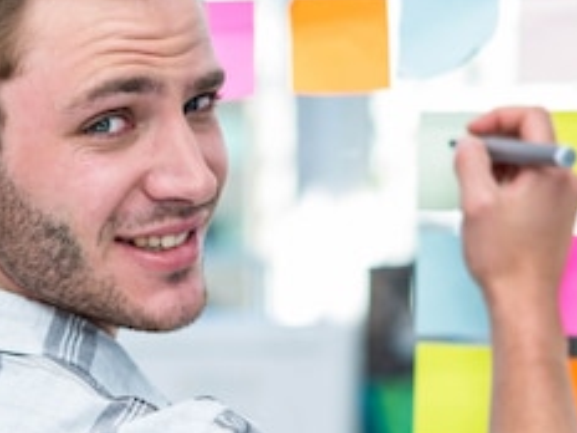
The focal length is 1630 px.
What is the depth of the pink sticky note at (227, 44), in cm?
122.5
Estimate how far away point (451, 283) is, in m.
1.194
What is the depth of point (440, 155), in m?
1.176
